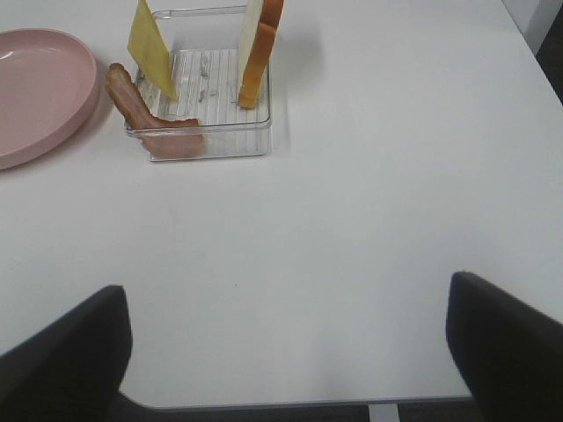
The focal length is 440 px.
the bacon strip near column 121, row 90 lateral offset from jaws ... left: 13.4 cm
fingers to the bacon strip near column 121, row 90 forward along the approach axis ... 29.7 cm
